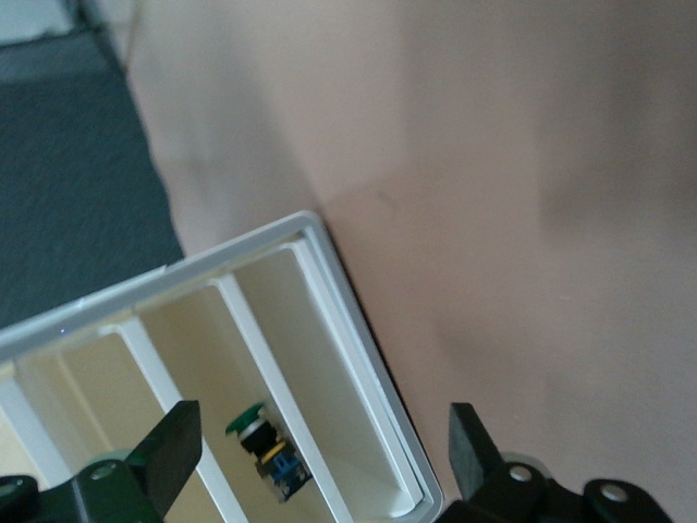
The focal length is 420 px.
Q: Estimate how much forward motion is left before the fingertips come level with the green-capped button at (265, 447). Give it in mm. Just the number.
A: 185
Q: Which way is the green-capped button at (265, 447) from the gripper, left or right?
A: left
